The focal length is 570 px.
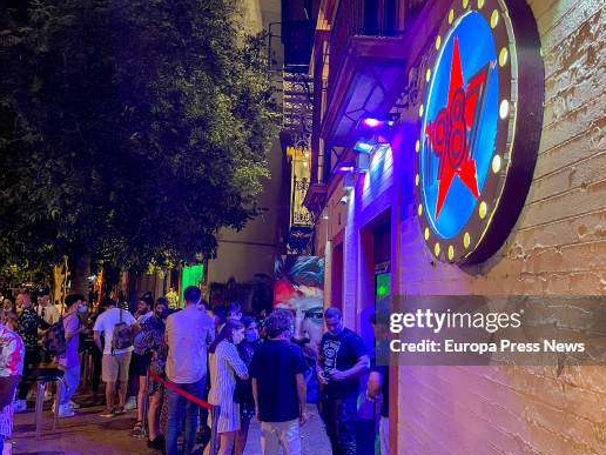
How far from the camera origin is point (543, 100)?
2602mm

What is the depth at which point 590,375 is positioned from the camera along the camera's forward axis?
2098 millimetres

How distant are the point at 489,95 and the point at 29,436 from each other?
866cm

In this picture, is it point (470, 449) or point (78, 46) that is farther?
point (78, 46)

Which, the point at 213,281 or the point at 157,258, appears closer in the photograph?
the point at 157,258

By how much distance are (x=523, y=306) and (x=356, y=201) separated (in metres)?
6.58

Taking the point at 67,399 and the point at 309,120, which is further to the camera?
the point at 309,120

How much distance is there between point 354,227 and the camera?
9.35m

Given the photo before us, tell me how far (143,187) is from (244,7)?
11235 mm

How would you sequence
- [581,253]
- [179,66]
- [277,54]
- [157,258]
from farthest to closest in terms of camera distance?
[277,54] → [157,258] → [179,66] → [581,253]

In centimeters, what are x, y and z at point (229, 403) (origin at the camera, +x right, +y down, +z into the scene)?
(-82, 198, 636)

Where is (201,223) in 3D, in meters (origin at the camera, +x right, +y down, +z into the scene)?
(-2.60, -0.09, 14.62)

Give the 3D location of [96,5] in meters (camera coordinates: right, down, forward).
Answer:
(-4.29, -4.62, 12.02)

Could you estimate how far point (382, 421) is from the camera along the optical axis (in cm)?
601

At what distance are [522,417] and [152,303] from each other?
9858 mm

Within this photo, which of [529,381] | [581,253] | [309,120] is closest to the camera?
[581,253]

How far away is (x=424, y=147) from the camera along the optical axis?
4225 mm

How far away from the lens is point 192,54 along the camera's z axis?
43.5 ft

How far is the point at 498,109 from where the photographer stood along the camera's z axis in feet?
9.00

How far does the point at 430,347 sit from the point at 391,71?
2.94 meters

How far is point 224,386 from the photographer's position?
638 cm

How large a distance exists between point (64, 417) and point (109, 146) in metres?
5.80

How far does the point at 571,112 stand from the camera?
236 centimetres
